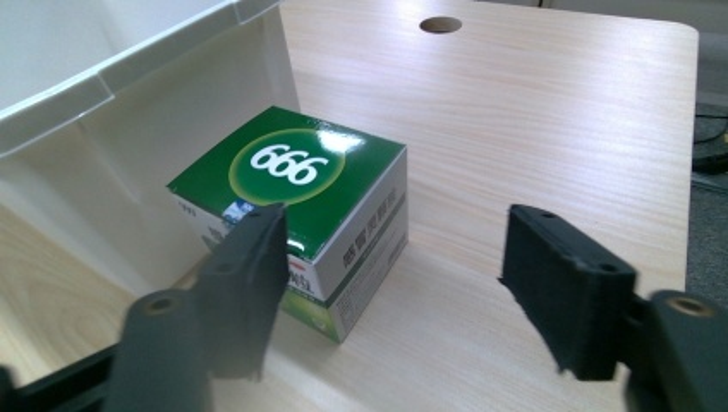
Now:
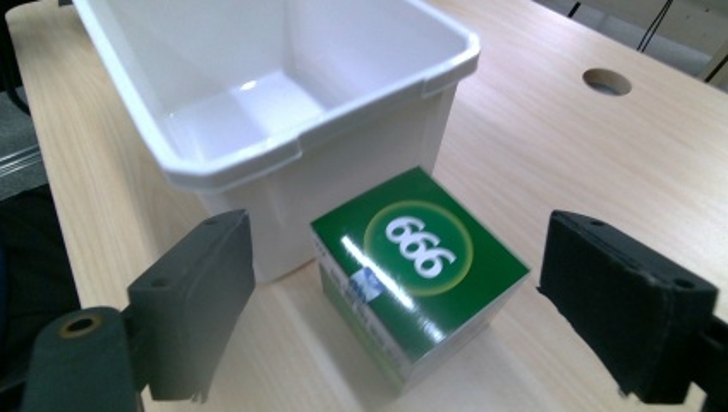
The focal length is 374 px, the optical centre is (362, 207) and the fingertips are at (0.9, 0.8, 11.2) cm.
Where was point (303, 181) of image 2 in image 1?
[139, 141]
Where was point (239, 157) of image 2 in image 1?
[22, 105]
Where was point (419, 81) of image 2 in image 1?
[228, 5]
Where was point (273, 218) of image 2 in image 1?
[124, 197]
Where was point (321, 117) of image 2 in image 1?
[125, 52]
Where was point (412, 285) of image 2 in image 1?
[289, 195]
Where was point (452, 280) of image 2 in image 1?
[330, 177]
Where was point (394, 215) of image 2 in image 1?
[255, 149]
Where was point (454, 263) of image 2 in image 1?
[328, 164]
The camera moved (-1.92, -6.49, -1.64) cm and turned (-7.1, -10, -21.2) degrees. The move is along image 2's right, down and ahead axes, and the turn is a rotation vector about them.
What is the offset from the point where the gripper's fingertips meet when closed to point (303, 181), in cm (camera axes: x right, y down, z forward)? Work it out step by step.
Match in image 1: (139, 141)
Lens distortion: small
With the camera's turn undone = (139, 141) rotated by (7.1, 10, 21.2) degrees = (256, 37)
Shift in y = 37 − 181 = -144 px
Pixels from centre = 37 − 207 = -170 px
Depth = (focal length × move down − pixels from centre × move ahead) / shift = (374 × (-6.49) − (-170) × (-1.64)) / (-144) = (-2427.26 − 278.8) / (-144) = -2706.06 / (-144) = 18.8 cm
Right of the camera = (x − centre x) × depth / focal length = (303 − 362) × 18.8 / 374 = -3.0 cm
Down from the camera = (y − centre y) × depth / focal length = (181 − 207) × 18.8 / 374 = -1.3 cm
From the fingertips = (right, down, depth) − fingertips = (-3.0, -1.3, 18.8) − (0.9, 0.8, 11.2) = (-3.9, -2.1, 7.6) cm
Between the fingers? no
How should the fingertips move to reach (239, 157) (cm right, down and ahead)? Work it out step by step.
Match in image 1: (22, 105)
Lens distortion: small
With the camera's turn undone = (22, 105) rotated by (7.1, 10, 21.2) degrees = (171, -30)
Shift in y = -30 − 157 = -187 px
Pixels from centre = -30 − 207 = -237 px
Depth = (focal length × move down − pixels from centre × move ahead) / shift = (374 × (-6.49) − (-237) × (-1.64)) / (-187) = (-2427.26 − 388.68) / (-187) = -2815.94 / (-187) = 15.1 cm
Right of the camera = (x − centre x) × depth / focal length = (239 − 362) × 15.1 / 374 = -5.0 cm
Down from the camera = (y − centre y) × depth / focal length = (157 − 207) × 15.1 / 374 = -2.0 cm
From the fingertips = (right, down, depth) − fingertips = (-5.0, -2.0, 15.1) − (0.9, 0.8, 11.2) = (-5.9, -2.8, 3.9) cm
Between the fingers? no
